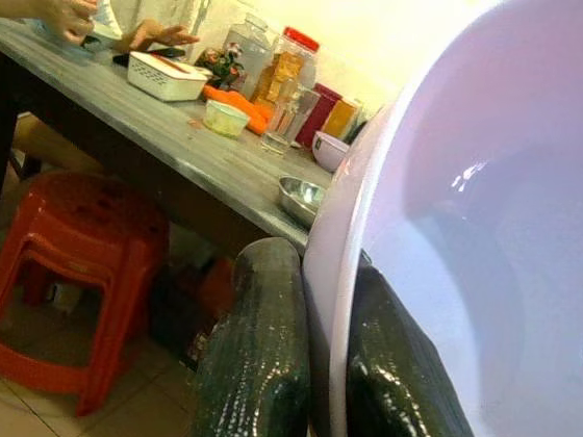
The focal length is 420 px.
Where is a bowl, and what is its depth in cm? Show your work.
Pixel: (224, 119)
Edges: (206, 112), (244, 127)
Size in the image = √((244 − 206)² + (127 − 112)²) = 41 px
Real size ≈ 7.9 cm
Distance = focal length × real size ÷ size in the image = 420 × 7.9 ÷ 41 = 80.9 cm
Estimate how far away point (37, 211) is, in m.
0.832
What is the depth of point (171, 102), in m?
0.868
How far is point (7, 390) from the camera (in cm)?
96.0
